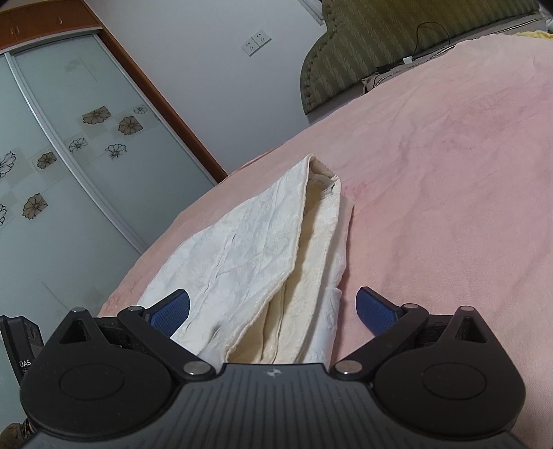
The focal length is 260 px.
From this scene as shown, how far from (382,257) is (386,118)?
1.028 feet

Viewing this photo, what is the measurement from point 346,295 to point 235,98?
161.5 cm

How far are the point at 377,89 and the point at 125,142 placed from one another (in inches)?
53.51

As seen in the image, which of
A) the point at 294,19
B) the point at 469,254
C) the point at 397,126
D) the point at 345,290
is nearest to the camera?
the point at 469,254

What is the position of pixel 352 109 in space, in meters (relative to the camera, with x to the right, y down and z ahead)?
(0.194, -0.312, 0.585)

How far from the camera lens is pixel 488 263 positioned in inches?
3.95

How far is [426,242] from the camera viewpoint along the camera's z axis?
14.4 cm

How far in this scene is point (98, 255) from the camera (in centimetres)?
95.7

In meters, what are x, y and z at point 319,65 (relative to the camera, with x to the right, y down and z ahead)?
(0.238, -0.913, 1.187)

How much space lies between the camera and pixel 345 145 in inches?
15.68

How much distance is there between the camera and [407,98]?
1.258 feet

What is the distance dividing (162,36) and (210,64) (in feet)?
1.542

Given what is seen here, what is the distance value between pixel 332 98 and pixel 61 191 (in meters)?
1.490

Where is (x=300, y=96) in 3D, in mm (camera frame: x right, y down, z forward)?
(145, -791, 1362)

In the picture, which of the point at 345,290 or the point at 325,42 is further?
the point at 325,42

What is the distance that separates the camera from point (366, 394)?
4.7 centimetres

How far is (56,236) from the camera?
2.642 feet

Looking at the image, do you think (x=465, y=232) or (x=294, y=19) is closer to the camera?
(x=465, y=232)

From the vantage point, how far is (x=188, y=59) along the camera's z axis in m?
1.360

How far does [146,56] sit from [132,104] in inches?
16.23

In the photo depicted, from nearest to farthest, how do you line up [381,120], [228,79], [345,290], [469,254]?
[469,254] → [345,290] → [381,120] → [228,79]

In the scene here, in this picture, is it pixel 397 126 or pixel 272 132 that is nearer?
pixel 397 126

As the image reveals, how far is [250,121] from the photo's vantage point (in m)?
1.545
